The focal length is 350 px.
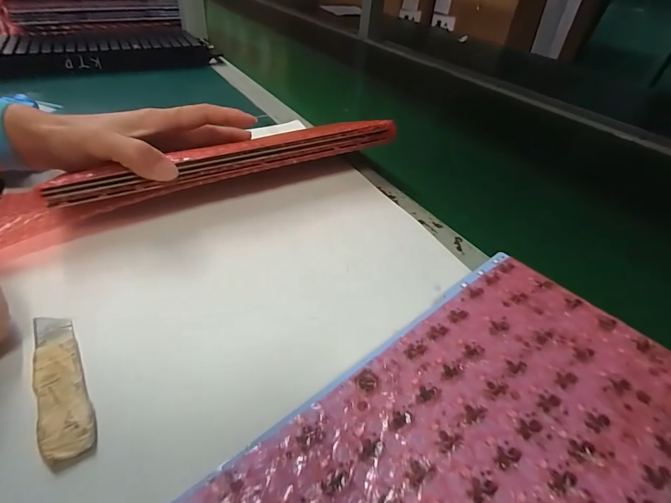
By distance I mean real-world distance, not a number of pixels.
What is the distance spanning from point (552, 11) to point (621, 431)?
64.52 inches

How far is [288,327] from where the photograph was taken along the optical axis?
21.3 cm

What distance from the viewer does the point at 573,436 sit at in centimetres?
15.8

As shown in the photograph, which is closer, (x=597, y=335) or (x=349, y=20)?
(x=597, y=335)

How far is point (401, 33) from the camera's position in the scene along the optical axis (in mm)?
1180

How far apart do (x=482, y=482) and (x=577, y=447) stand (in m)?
0.048

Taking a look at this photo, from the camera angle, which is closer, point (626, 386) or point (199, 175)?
point (626, 386)

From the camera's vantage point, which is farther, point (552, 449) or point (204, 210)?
point (204, 210)

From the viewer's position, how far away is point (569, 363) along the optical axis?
0.184 m

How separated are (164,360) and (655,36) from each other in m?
2.434

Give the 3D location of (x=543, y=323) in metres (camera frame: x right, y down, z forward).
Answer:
(0.118, 0.041, 0.203)

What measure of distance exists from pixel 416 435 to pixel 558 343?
0.330 ft

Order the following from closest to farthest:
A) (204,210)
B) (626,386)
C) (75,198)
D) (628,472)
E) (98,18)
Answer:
(628,472) < (626,386) < (75,198) < (204,210) < (98,18)

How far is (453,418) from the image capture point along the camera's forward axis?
15.9cm

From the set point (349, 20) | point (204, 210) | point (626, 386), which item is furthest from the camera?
point (349, 20)

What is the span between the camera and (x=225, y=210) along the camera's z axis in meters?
0.296

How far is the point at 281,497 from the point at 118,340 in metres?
0.128

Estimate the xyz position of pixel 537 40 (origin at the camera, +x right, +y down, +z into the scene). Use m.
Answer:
(0.775, -0.812, 1.363)

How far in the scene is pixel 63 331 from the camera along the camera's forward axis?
19.4 centimetres

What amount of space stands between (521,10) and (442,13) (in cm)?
27.6

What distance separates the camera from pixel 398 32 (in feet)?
3.891

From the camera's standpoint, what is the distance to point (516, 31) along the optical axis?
1315mm

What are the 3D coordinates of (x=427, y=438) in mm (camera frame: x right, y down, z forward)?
(39, 79, 151)
